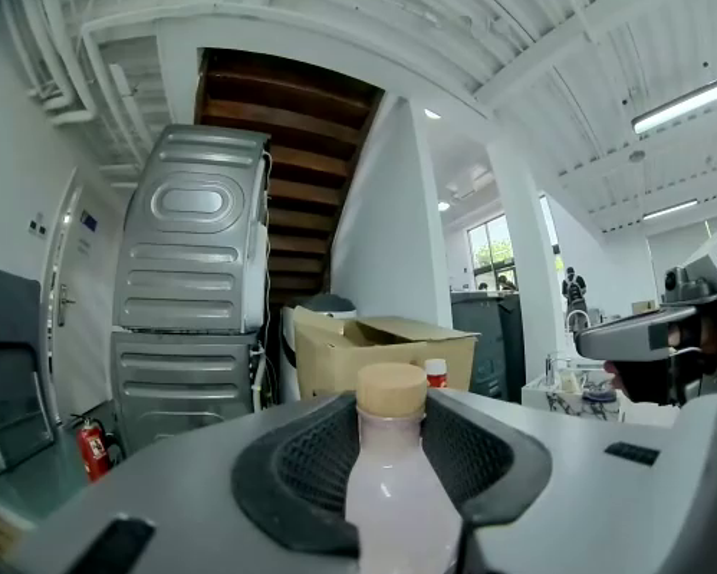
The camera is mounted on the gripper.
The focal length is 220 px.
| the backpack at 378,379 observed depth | Not in this picture. |
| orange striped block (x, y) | Not visible. |
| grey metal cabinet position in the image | 187,297 |
